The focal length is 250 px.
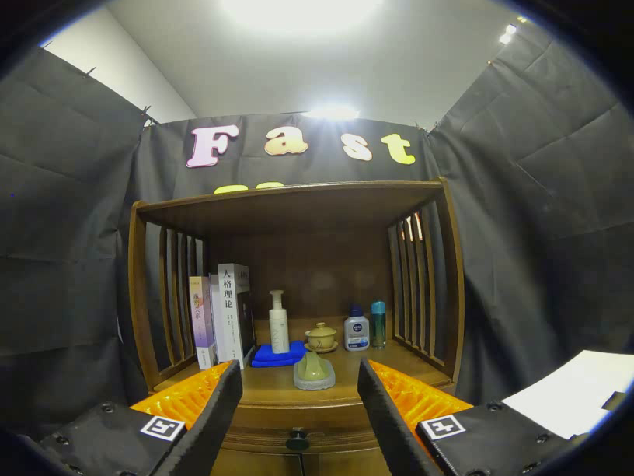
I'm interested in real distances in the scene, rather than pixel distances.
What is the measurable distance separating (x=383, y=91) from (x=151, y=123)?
6.901 feet

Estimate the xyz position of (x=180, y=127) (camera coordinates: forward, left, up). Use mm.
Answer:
(1164, 748, 739)

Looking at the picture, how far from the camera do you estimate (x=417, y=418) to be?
0.068 meters

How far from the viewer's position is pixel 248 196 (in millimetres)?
393

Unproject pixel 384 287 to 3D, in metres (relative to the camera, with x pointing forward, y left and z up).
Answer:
(0.707, -0.196, -0.160)

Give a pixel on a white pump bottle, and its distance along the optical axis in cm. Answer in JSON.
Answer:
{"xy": [279, 322], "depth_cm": 57.0}

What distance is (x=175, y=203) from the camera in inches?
15.23

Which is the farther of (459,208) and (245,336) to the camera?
(459,208)

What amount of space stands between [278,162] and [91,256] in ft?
3.177

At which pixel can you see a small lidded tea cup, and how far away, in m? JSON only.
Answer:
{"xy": [321, 337], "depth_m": 0.574}

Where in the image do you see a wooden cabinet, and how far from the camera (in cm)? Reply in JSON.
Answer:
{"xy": [298, 205], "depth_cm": 47.0}

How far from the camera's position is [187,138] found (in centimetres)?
114.7

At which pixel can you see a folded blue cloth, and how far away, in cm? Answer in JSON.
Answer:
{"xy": [272, 359], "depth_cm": 49.4}

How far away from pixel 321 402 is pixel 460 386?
99.9cm

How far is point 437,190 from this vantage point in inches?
16.39

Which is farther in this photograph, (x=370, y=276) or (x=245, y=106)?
(x=245, y=106)

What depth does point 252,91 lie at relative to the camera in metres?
2.153

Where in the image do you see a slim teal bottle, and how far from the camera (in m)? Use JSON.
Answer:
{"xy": [377, 322], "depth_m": 0.596}

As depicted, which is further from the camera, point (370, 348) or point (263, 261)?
point (263, 261)

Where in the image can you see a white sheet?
[577, 393]

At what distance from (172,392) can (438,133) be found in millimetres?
1898

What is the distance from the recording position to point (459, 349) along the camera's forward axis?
332 millimetres

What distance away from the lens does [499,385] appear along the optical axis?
68.6 centimetres
